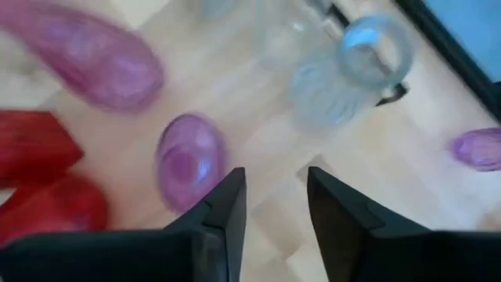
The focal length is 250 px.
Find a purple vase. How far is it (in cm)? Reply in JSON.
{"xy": [192, 150], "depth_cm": 22.7}
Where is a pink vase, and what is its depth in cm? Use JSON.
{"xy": [105, 63], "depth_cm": 17.4}
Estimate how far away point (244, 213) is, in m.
0.093
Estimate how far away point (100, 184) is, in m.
0.228
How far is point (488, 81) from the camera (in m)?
0.394
